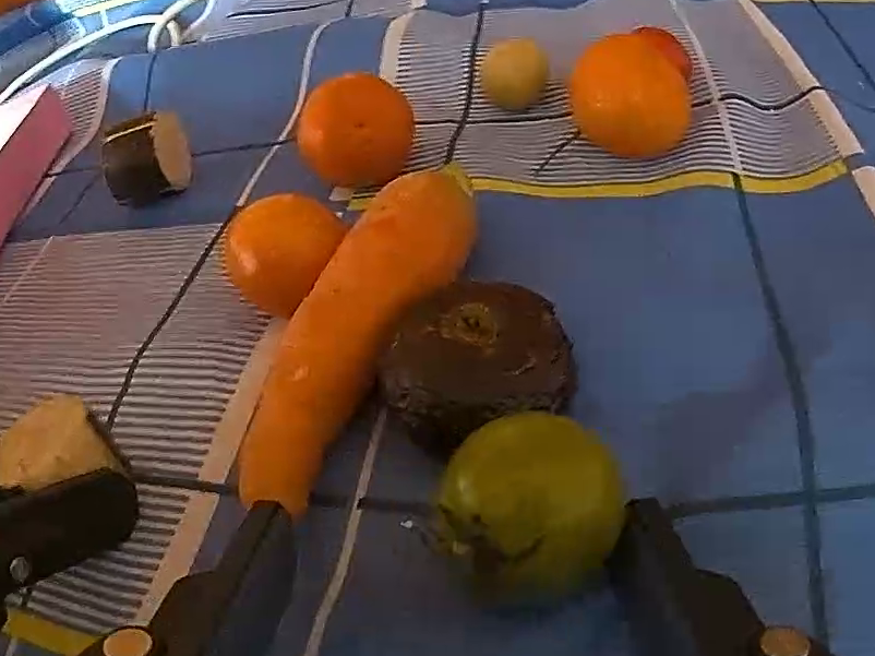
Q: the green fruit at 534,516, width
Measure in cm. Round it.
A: 3 cm
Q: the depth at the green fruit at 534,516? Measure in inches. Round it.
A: 4 in
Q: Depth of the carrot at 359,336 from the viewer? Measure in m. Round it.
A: 0.15 m
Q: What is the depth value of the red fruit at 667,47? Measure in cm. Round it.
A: 20 cm
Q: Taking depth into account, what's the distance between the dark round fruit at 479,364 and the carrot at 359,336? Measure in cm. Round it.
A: 3 cm
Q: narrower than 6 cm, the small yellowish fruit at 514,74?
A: yes
